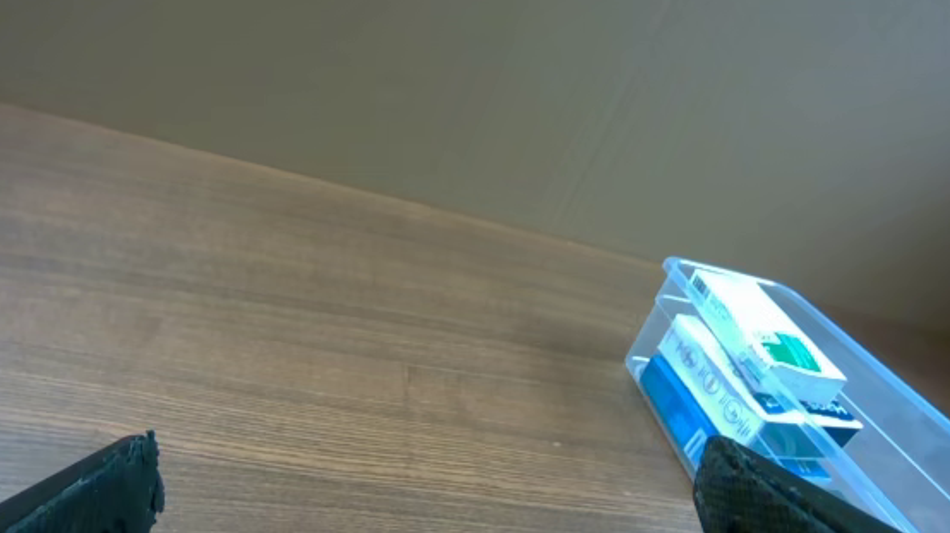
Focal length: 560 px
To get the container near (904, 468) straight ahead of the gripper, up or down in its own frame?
down
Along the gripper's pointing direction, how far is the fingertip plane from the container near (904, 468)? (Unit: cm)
18.9
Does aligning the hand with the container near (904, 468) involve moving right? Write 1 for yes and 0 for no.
1
